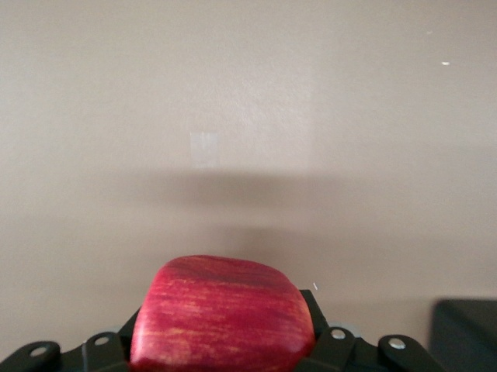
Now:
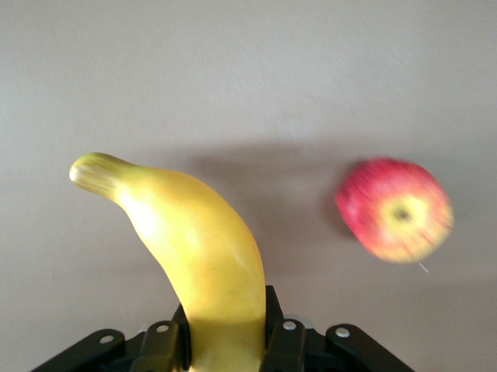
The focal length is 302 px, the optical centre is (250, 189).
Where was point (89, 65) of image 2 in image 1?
[20, 58]
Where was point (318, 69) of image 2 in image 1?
[229, 91]
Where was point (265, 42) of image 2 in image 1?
[184, 62]
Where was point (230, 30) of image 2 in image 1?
[154, 47]
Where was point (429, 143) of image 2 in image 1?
[323, 170]
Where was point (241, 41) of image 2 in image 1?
[163, 58]
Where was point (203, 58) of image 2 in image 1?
[127, 68]
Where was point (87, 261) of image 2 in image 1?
out of view
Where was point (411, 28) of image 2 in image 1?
[312, 68]
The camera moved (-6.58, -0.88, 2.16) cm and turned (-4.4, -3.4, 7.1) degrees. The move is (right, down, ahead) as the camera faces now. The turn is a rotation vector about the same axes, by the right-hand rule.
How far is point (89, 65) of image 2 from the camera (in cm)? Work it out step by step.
In image 1: (20, 58)
Lens distortion: small
Without the rotation = (20, 58) rotated by (4.4, 3.4, -7.1) degrees = (25, 65)
Disparity in x = 25 - 89 = -64 px
Pixels from centre = 25 - 250 = -225 px
Depth = (focal length · move right - pixels from centre · move ahead) / disparity = (302 · (-6.58) - (-225) · 2.16) / (-64) = (-1987.16 - (-486)) / (-64) = -1501.16 / (-64) = 23.5 cm
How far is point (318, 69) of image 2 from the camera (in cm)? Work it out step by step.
In image 1: (229, 91)
Lens distortion: small
Without the rotation = (229, 91) rotated by (4.4, 3.4, -7.1) degrees = (233, 67)
Disparity in x = 233 - 318 = -85 px
Pixels from centre = 233 - 250 = -17 px
Depth = (focal length · move right - pixels from centre · move ahead) / disparity = (302 · (-6.58) - (-17) · 2.16) / (-85) = (-1987.16 - (-36.72)) / (-85) = -1950.44 / (-85) = 22.9 cm
